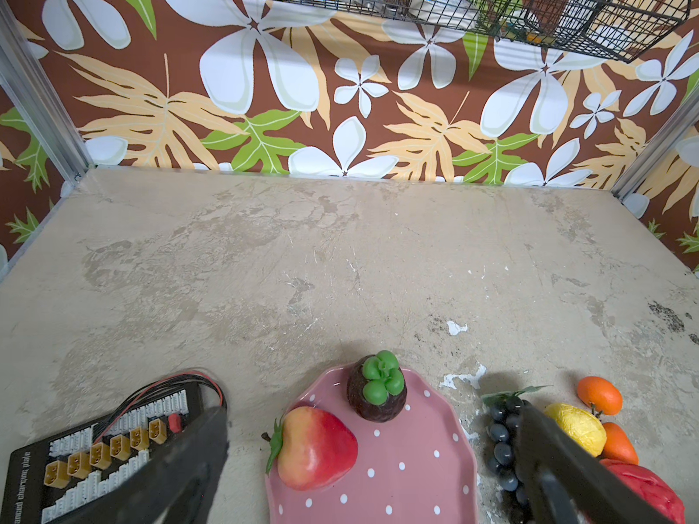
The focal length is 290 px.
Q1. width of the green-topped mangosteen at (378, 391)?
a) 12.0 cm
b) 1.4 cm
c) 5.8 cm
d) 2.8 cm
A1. c

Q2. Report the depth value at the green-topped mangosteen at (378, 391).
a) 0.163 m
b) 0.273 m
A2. b

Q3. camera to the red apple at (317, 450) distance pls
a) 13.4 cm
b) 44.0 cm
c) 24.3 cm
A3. c

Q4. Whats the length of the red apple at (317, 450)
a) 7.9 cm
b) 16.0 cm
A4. a

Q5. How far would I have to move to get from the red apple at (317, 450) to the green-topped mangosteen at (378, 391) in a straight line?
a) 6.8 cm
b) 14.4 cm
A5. a

